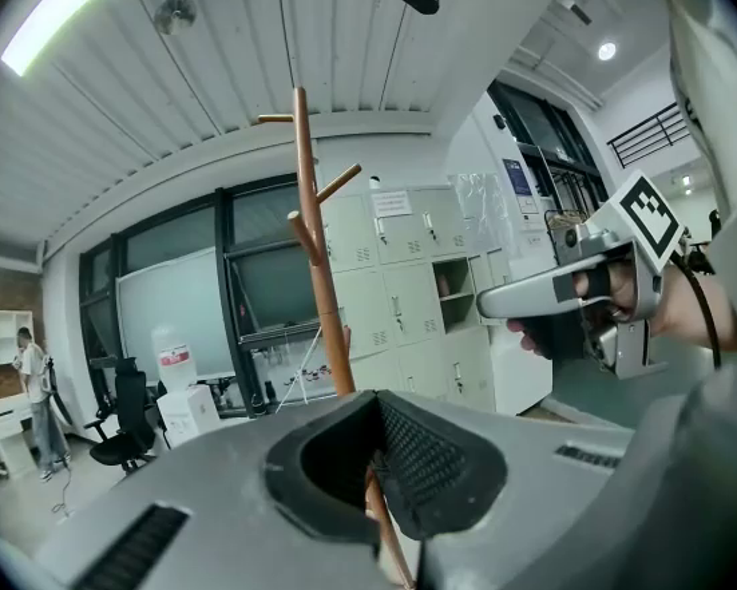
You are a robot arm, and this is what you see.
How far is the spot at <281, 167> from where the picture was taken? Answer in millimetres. About 1640 mm
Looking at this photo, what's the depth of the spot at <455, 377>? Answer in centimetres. About 109.2 cm
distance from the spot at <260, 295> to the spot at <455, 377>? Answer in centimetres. About 175.3 cm
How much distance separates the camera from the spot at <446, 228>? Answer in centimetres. About 112.9 cm
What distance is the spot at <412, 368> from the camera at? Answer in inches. About 41.8 in
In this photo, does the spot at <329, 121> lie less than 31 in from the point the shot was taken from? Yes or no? No
